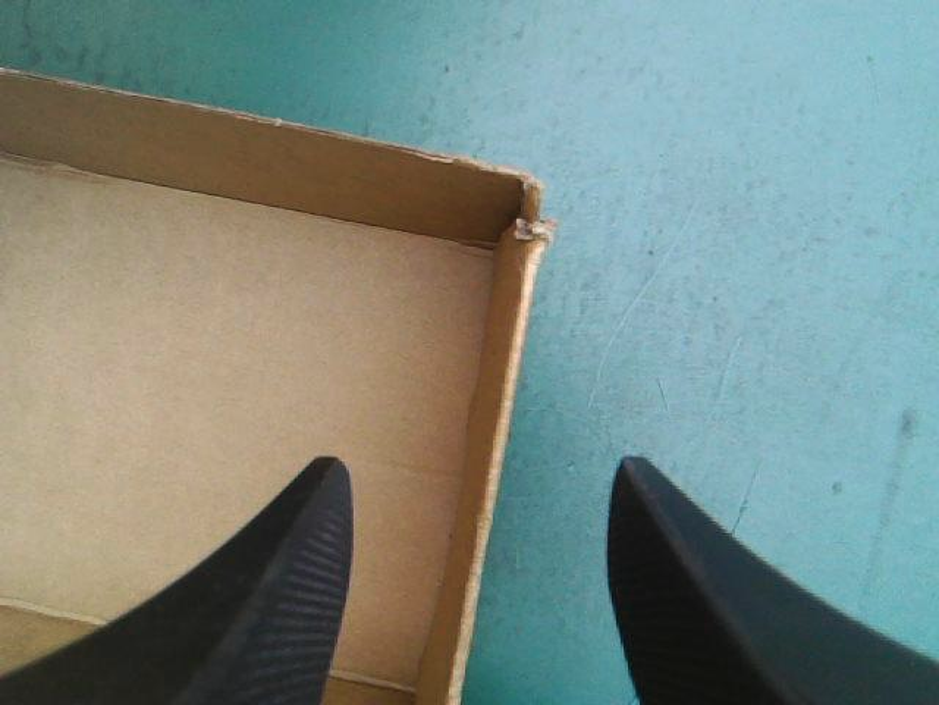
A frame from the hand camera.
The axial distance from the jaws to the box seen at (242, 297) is 17.6 cm.
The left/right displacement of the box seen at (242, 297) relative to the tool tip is 9.3 cm left.
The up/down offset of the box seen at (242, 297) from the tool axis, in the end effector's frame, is 2.3 cm down.
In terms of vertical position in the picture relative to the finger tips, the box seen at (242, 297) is further up.
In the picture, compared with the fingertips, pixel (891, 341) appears higher.
